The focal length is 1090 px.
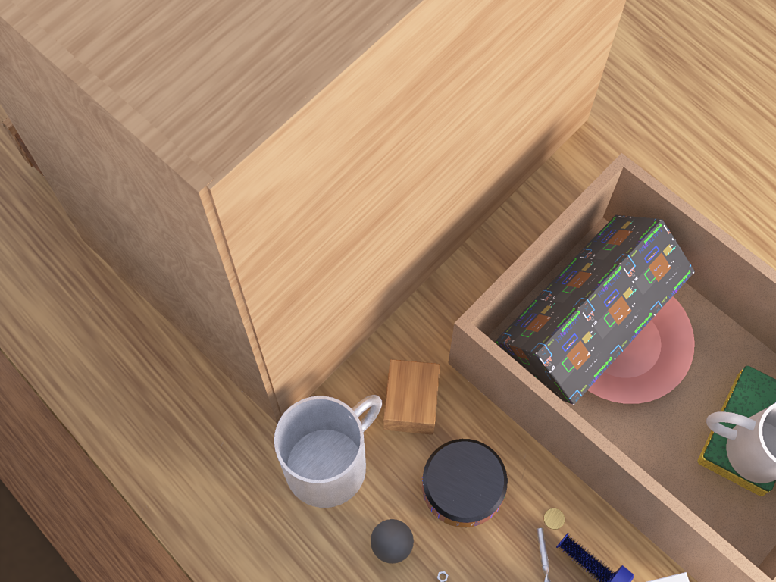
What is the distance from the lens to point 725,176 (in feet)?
4.13

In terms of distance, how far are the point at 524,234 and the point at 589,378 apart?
21.6cm

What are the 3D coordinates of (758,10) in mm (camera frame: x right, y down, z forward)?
(457, -346, 1348)

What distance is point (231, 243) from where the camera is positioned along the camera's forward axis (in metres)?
0.74

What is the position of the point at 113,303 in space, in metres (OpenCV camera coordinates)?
(-0.302, 0.014, 1.198)

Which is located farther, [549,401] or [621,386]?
[621,386]

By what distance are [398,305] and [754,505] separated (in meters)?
0.42

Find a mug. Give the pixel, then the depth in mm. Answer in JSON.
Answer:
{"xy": [749, 442], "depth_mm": 1037}

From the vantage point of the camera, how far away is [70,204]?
1097 mm

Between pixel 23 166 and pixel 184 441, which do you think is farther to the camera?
pixel 23 166

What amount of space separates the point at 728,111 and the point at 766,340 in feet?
0.97

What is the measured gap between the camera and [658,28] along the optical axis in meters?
1.34

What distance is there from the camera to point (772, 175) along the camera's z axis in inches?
49.59

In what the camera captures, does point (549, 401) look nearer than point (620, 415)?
Yes

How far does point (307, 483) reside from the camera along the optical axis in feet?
3.32

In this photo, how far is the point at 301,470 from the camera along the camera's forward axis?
1.12 m

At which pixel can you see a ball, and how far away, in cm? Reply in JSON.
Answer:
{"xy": [392, 541], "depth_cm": 105.6}

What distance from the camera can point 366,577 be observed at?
108.4cm

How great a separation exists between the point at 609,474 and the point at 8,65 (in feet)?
2.12
